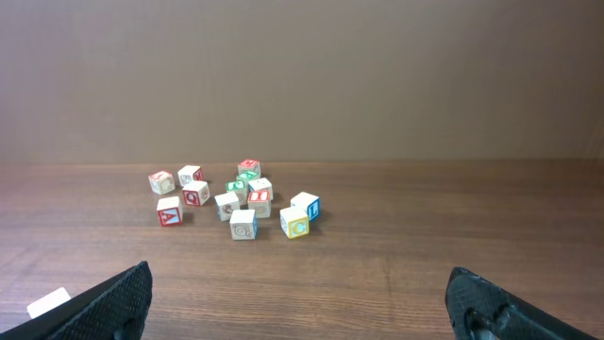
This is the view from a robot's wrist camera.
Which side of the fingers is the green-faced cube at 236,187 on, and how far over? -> 10.1 cm left or so.
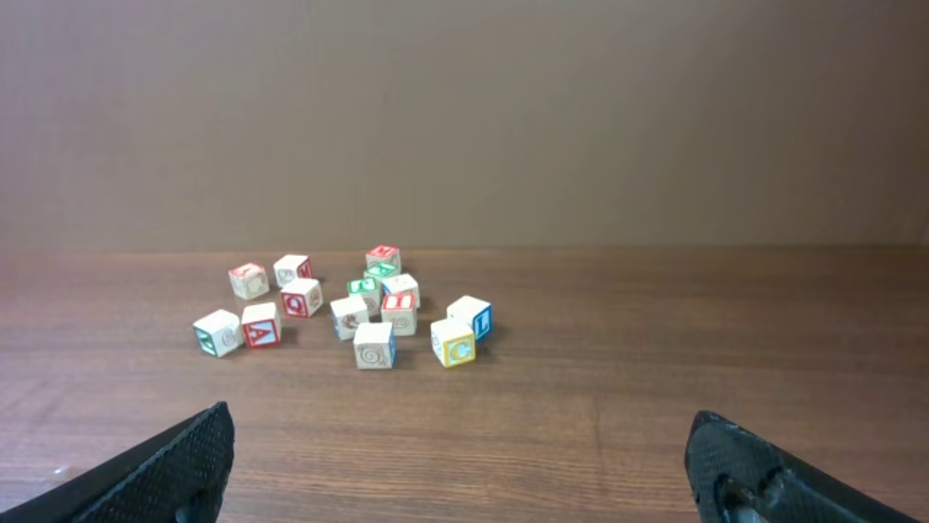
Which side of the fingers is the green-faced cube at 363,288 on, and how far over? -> 10.2 cm left or so.
